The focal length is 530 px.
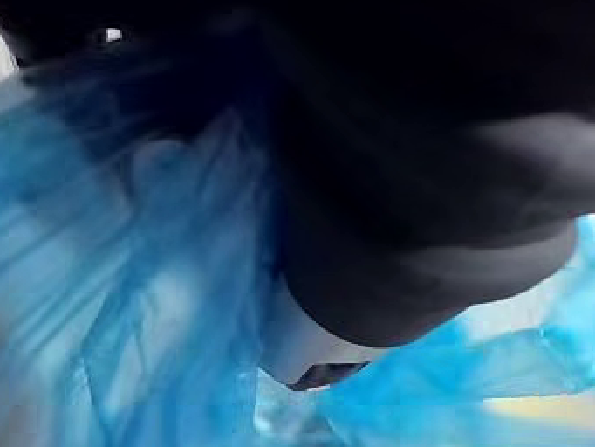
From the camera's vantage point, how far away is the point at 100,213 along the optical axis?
7.6cm

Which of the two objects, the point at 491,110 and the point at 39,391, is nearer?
the point at 491,110

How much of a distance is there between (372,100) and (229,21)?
25mm

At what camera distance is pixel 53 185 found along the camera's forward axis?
76mm

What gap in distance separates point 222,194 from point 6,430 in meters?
0.045

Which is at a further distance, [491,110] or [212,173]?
[212,173]

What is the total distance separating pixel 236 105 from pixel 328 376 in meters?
0.052

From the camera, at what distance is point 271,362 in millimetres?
85

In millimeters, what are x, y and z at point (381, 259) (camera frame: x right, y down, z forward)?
(10, 4, 63)

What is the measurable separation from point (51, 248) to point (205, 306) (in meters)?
0.023

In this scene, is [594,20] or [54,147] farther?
[54,147]

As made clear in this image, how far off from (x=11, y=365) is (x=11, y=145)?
0.031 metres

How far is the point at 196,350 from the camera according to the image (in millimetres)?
78

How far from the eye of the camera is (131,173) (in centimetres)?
7.6

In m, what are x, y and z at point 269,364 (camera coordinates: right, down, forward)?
(-0.005, 0.023, 0.085)

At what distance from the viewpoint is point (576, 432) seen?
99 millimetres

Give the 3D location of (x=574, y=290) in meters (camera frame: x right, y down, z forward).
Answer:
(0.051, 0.013, 0.096)

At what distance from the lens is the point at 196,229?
0.076 m

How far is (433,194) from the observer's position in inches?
2.14

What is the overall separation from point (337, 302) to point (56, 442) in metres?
0.046

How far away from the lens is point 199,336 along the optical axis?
3.07 inches
